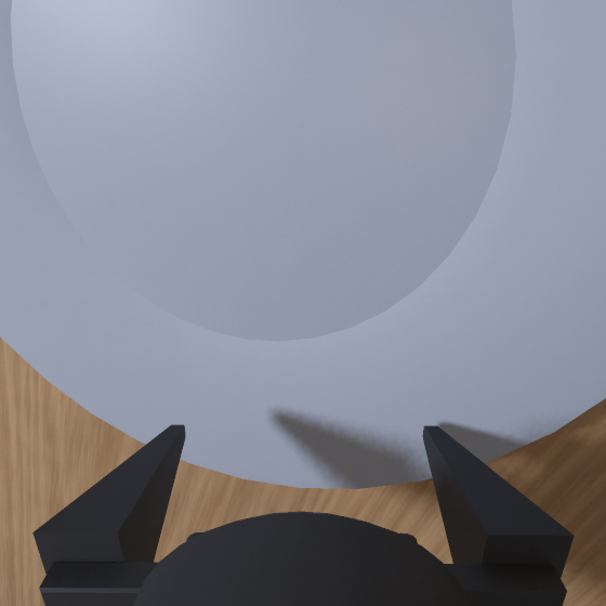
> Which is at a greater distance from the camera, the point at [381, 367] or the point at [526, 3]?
the point at [381, 367]
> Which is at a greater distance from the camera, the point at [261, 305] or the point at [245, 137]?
the point at [261, 305]
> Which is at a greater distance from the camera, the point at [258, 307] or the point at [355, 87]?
the point at [258, 307]
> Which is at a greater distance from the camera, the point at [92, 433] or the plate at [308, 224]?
the point at [92, 433]
